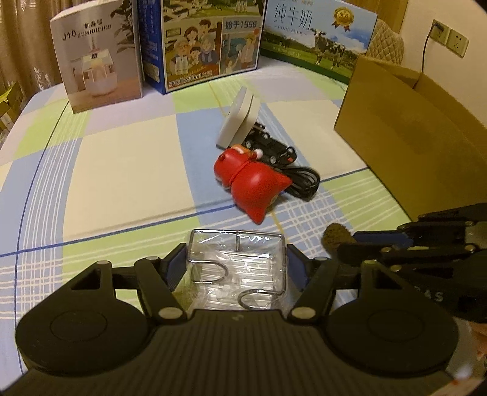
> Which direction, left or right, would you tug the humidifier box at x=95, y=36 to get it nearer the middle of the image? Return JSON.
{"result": "right"}
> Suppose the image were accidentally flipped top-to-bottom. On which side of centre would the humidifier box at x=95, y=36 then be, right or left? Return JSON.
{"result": "left"}
